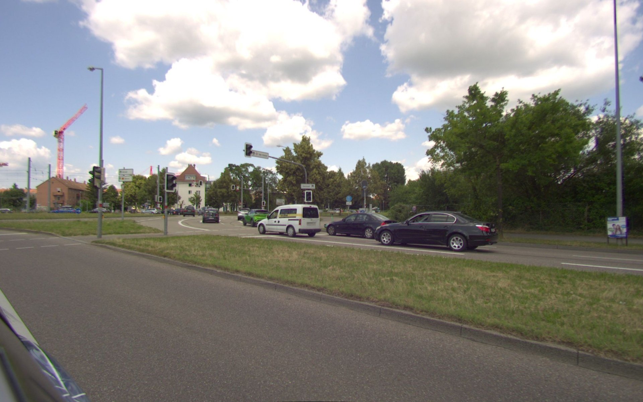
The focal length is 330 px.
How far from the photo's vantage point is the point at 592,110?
59.6ft

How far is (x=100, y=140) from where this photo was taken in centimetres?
2006

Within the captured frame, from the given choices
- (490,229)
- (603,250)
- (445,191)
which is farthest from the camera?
(445,191)

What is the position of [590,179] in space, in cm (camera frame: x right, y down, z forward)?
(1529, -113, 1863)

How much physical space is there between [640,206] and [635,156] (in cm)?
258

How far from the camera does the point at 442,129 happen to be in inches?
860

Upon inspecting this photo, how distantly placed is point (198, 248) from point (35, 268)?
3.96m

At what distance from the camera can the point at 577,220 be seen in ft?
62.8

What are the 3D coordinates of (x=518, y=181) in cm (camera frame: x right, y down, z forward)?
(1361, -119, 2250)

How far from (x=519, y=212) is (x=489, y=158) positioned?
4.24m

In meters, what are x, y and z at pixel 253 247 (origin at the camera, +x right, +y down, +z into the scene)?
(-2.10, 1.51, 11.06)

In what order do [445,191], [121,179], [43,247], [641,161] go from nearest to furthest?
[43,247]
[641,161]
[445,191]
[121,179]

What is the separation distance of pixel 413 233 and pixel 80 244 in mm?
13130

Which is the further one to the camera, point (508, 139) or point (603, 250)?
point (508, 139)

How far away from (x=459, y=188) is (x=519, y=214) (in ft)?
12.8

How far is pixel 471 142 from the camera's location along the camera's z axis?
1788 cm

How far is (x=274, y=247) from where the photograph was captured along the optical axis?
1076 centimetres

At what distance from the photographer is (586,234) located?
60.8 ft

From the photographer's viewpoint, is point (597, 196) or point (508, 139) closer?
point (508, 139)

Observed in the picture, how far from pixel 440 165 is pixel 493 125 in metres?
6.61

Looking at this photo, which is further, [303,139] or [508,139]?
[303,139]

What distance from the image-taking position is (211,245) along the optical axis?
38.0 feet

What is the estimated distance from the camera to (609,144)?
1853cm
